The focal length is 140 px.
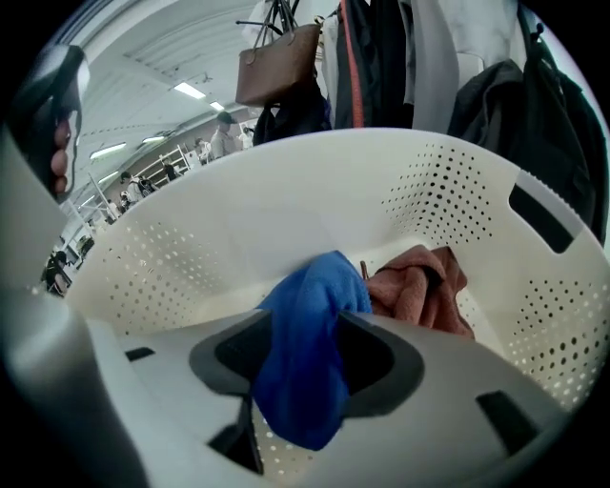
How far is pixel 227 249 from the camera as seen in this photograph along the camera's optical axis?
0.412 ft

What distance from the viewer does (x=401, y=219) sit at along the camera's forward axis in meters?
0.159

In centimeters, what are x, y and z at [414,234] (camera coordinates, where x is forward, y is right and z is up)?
(17.6, 15.7, 1.1)

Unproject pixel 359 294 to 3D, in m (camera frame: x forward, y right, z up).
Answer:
(0.112, 0.047, -0.044)

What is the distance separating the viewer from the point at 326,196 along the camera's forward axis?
4.60 inches

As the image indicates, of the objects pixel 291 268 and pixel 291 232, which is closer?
pixel 291 232

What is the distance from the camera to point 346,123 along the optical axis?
0.321m

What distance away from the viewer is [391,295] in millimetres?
101

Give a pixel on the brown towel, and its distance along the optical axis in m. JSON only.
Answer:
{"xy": [419, 291], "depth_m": 0.094}

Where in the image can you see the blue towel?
[305,367]

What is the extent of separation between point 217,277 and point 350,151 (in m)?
0.180

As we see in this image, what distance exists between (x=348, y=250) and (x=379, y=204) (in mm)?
64

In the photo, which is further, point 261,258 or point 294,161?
point 261,258

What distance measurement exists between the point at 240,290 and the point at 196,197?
0.124 meters

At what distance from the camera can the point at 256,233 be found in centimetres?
12.3

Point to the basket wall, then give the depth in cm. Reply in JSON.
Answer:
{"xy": [239, 230], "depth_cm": 11.6}

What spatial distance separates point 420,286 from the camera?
3.78 inches

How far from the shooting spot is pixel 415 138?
0.314ft

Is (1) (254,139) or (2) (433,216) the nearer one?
(2) (433,216)

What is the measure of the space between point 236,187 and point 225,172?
1.3cm
